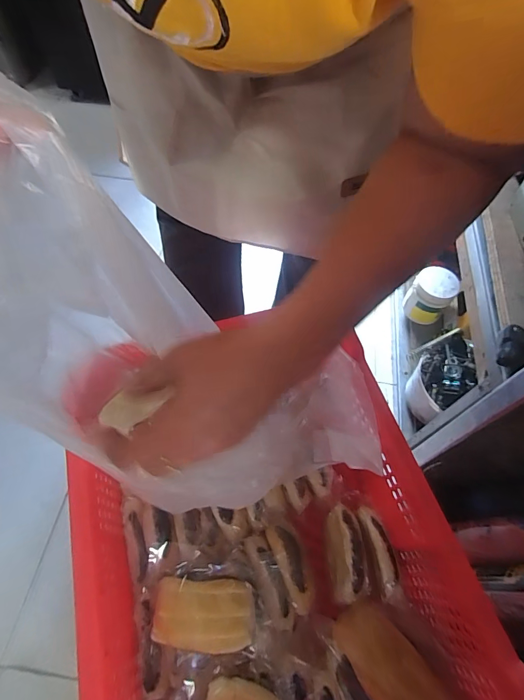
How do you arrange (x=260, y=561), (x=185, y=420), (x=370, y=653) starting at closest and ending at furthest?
(x=185, y=420) < (x=370, y=653) < (x=260, y=561)

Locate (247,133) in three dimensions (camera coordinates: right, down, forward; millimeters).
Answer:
(-17, -252, 436)

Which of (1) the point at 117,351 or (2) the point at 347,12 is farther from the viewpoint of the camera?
(1) the point at 117,351

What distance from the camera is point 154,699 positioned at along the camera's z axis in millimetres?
396

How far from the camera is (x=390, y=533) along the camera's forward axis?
476 mm

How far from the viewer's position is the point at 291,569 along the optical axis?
45.1 centimetres

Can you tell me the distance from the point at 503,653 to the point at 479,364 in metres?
0.328

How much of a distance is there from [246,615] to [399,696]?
167mm

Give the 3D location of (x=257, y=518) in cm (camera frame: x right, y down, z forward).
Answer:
(-0.6, 22.0, 48.8)

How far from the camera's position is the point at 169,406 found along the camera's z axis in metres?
0.242

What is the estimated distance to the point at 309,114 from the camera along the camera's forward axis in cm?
40.7

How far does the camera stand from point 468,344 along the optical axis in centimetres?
73.3

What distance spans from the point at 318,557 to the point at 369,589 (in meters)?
0.084

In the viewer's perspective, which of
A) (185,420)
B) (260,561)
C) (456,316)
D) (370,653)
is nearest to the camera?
(185,420)

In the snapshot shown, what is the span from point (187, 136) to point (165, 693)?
62.5cm

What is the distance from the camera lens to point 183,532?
1.543 feet

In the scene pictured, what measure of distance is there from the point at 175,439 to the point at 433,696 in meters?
0.393

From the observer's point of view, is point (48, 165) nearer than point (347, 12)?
No

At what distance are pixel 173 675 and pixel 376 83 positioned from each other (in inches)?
25.37

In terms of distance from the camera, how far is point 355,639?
39.9cm

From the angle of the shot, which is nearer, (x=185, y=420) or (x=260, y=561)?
(x=185, y=420)

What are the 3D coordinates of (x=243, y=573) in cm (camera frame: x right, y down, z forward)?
(-2.2, 26.6, 44.7)

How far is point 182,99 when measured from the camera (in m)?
0.429
